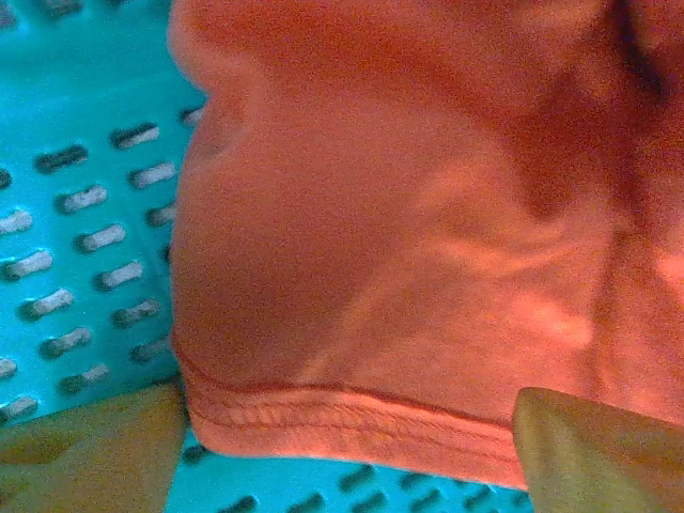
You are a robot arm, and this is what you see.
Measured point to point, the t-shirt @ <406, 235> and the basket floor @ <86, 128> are 7.5 cm apart.
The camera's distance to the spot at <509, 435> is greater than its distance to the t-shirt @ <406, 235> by 2.2 cm.
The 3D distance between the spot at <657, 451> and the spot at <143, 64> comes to 12.4 cm.
